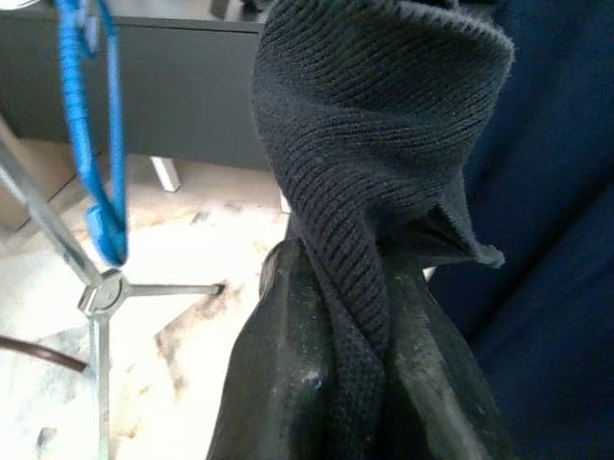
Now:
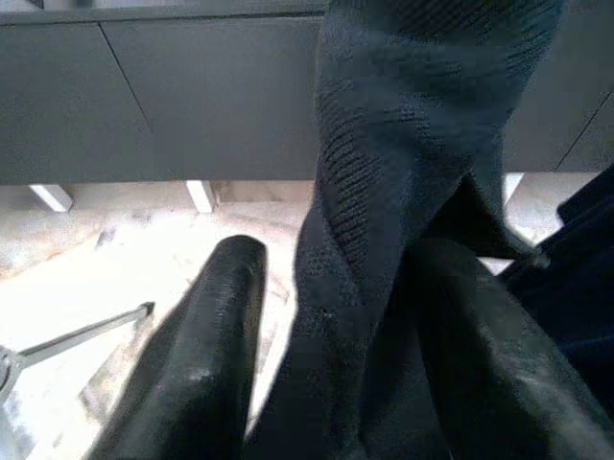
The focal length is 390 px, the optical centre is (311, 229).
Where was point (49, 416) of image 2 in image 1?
[128, 346]
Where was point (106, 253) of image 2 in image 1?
[198, 230]
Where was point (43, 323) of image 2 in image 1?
[138, 274]
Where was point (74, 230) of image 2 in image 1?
[176, 207]
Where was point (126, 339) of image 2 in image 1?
[200, 301]
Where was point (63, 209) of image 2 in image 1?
[172, 189]
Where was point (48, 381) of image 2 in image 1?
[133, 320]
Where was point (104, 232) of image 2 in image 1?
[199, 213]
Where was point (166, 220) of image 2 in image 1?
[253, 213]
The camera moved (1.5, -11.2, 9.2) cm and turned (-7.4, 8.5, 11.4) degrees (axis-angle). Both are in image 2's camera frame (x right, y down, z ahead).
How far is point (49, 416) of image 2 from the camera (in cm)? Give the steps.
In image 1: (128, 346)
Lens distortion: small
Without the rotation = (128, 346) rotated by (7.4, -8.5, -11.4) degrees = (84, 341)
Parallax in y = 341 − 416 = -75 px
Pixels from centre = 341 − 229 = 112 px
Depth = (focal length × move down − pixels from centre × move ahead) ÷ parallax = (390 × (-11.2) − 112 × 9.2) ÷ (-75) = (-4368 − 1030.4) ÷ (-75) = -5398.4 ÷ (-75) = 72.0 cm
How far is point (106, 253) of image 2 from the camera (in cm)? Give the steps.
In image 1: (198, 230)
Lens distortion: small
Without the rotation = (198, 230) rotated by (7.4, -8.5, -11.4) degrees = (129, 208)
Parallax in y = 208 − 253 = -45 px
Pixels from centre = 208 − 229 = -21 px
Depth = (focal length × move down − pixels from centre × move ahead) ÷ parallax = (390 × (-11.2) − (-21) × 9.2) ÷ (-45) = (-4368 − (-193.2)) ÷ (-45) = -4174.8 ÷ (-45) = 92.8 cm
